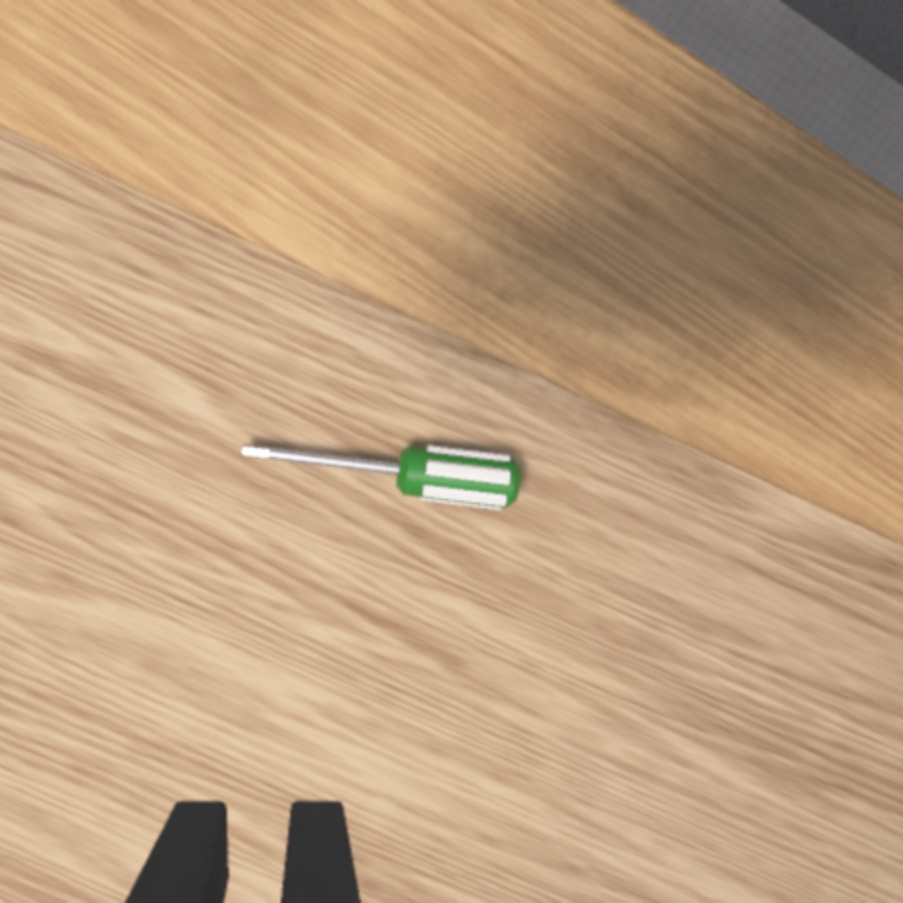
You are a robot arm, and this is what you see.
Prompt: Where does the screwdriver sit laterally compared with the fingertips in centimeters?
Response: 4 cm right

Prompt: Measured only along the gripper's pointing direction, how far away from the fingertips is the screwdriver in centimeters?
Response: 26 cm

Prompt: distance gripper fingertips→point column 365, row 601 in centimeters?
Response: 29 cm

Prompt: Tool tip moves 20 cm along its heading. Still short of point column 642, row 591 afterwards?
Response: yes

